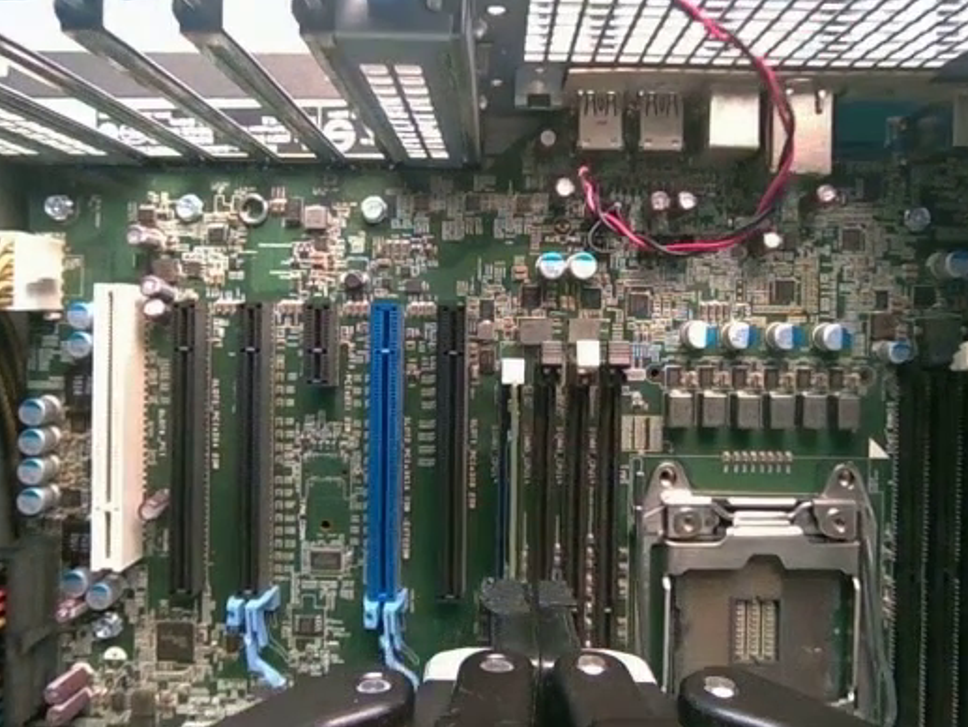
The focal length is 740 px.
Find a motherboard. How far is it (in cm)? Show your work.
Pixel: (364, 396)
Endpoints: (22, 446), (909, 414)
Apparent size = √((909 − 22)² + (446 − 414)²) = 888 px
Real size ≈ 27.7 cm
Distance = focal length × real size / apparent size = 740 × 27.7 / 888 = 23.1 cm
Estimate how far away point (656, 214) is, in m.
0.224
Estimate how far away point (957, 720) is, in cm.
22.9
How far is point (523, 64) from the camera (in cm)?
19.8
